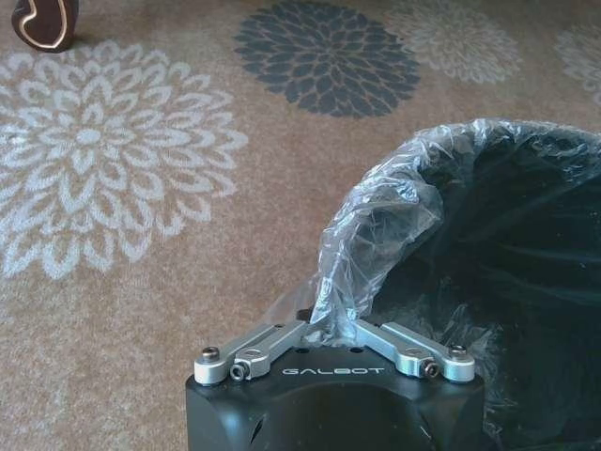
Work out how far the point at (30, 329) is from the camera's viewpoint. 0.393 m.
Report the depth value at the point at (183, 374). 0.398 m.
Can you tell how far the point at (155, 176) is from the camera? 0.520 m.
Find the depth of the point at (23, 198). 0.467 m.
